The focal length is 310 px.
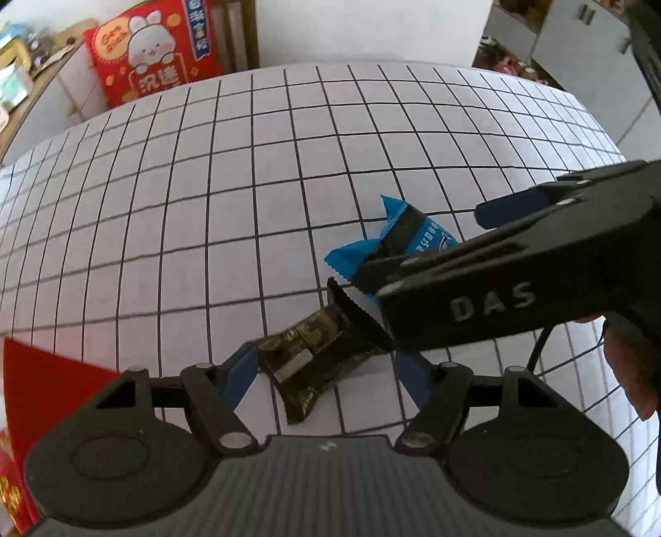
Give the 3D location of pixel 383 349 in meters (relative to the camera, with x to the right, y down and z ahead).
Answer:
(0.033, 0.043, 0.175)

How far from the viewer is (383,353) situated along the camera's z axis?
7.21 inches

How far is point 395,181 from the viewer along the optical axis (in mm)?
237

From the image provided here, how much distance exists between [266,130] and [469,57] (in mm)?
1113

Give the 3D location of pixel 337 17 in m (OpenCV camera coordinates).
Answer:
(0.031, -0.783, 0.696)

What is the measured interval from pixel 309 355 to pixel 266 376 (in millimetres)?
40

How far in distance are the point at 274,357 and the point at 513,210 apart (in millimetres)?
160

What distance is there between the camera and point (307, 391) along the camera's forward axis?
0.506ft

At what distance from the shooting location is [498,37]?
1.70m

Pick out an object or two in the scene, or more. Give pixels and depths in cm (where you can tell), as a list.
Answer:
- red box [46,384]
- blue packet [397,244]: 17.1 cm
- dark brown snack packet [316,355]: 15.7 cm

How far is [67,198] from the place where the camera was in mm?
230

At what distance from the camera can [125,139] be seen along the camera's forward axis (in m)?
0.26

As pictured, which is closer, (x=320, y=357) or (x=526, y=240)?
(x=526, y=240)

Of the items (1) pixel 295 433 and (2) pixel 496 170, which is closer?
(1) pixel 295 433

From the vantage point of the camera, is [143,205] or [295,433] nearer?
[295,433]

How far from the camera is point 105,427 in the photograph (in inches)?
2.10

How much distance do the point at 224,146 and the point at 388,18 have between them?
88.9 centimetres

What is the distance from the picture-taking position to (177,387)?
0.08 m
